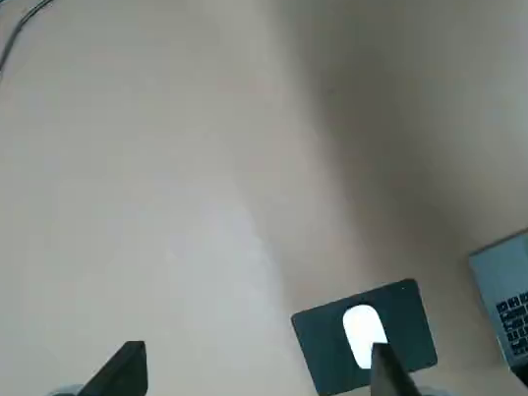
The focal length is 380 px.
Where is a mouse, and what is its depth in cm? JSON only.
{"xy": [364, 329], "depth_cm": 61.3}
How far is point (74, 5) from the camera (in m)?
0.525
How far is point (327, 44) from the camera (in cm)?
53.3
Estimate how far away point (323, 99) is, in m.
0.548
